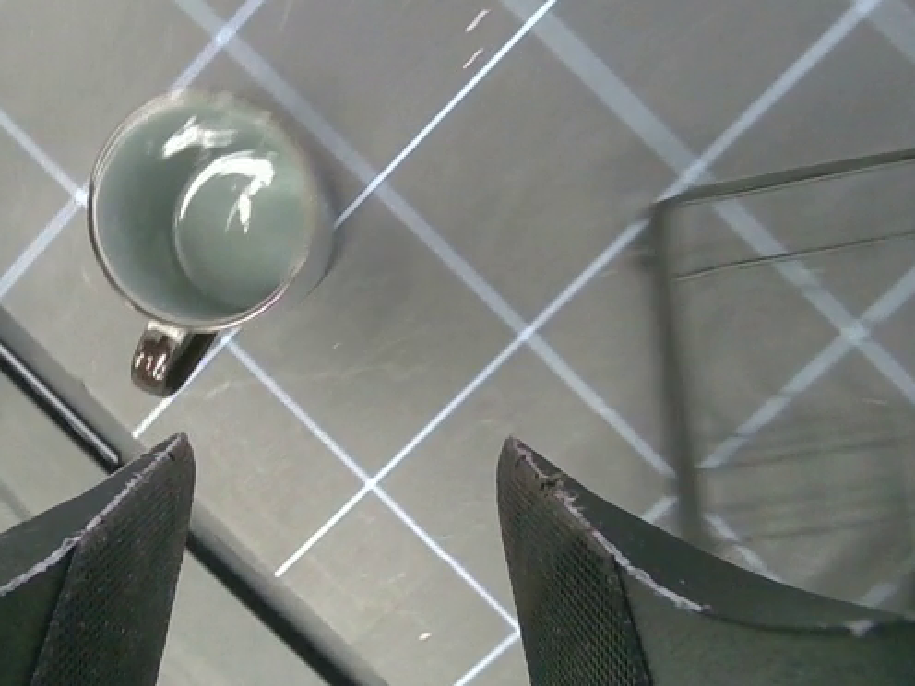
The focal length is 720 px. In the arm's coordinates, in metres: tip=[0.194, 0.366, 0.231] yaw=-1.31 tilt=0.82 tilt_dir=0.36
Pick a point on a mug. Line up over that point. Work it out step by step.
Mug: pixel (209, 212)
Spot straight below the gripper: (395, 376)
Error right in the image ≈ -0.094 m
Error up in the image ≈ 0.081 m
Image right, in the arm's axes = (cos(yaw), sin(yaw)) = (cos(-1.31), sin(-1.31)) = (0.258, -0.966)
Image up, in the arm's axes = (-sin(yaw), cos(yaw)) = (0.966, 0.258)
Move = error right · image right + error up · image up = -0.094 · (0.258, -0.966) + 0.081 · (0.966, 0.258) = (0.054, 0.112) m
New position = tip + move = (0.194, 0.366) + (0.054, 0.112) = (0.248, 0.478) m
Distance to move = √(0.054² + 0.112²) = 0.124 m
Lined up already (within 0.02 m)? 0.124 ≥ 0.02, so no
